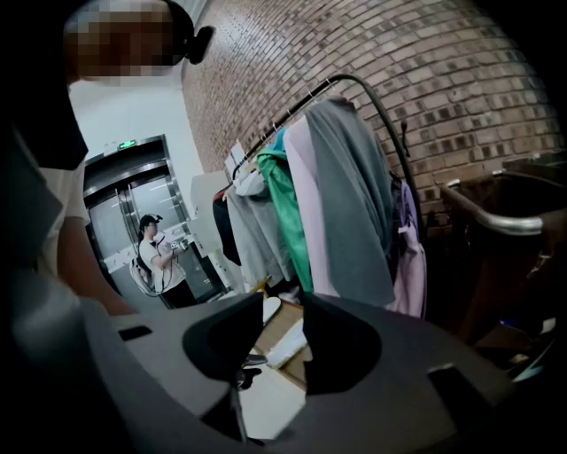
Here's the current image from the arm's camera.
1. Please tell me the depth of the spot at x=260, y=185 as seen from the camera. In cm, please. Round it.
Roughly 71 cm
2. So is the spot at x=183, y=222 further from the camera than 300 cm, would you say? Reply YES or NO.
NO
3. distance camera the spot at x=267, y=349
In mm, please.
Roughly 449 mm
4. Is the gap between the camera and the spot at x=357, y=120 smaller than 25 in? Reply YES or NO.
YES
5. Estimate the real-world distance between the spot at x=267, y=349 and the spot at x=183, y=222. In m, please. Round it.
Roughly 2.60 m
